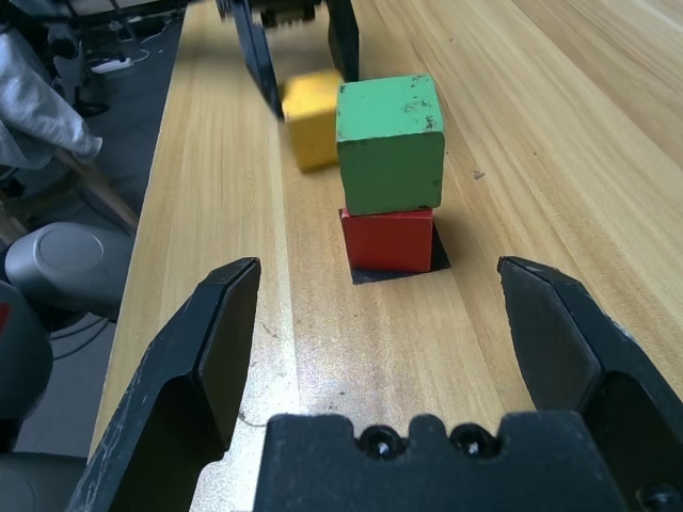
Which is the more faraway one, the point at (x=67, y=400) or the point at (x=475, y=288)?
The point at (x=67, y=400)

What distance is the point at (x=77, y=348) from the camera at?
117 centimeters

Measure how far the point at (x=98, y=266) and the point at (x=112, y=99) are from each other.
197 centimeters

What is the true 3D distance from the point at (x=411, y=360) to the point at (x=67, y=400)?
120 centimeters

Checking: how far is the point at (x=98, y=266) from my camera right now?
44 centimeters

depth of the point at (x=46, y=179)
165 centimeters

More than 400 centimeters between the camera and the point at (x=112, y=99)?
No

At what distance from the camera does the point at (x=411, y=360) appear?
18 centimeters

